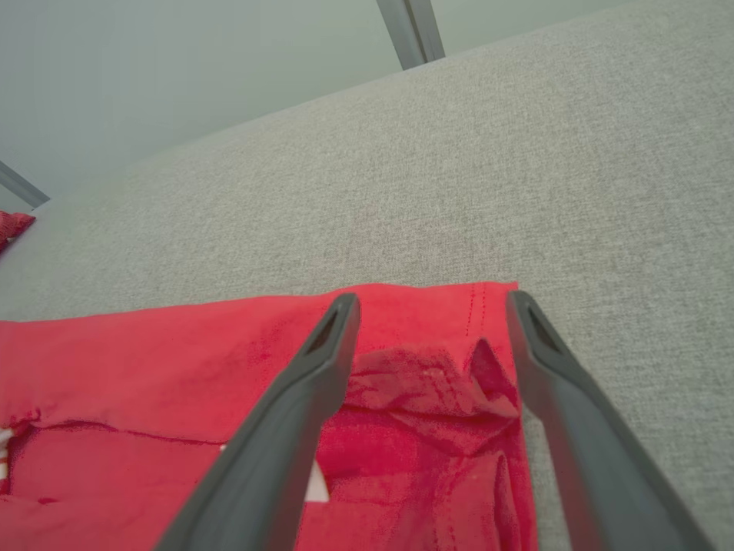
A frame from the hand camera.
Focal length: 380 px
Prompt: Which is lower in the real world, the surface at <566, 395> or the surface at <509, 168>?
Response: surface at <509, 168>

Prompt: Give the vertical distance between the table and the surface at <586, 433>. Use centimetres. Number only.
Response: 6

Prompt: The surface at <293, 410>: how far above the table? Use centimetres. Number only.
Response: 7

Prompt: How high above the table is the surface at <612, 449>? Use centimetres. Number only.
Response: 6

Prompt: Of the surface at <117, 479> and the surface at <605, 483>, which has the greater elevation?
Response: surface at <605, 483>

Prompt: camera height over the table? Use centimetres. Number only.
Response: 14

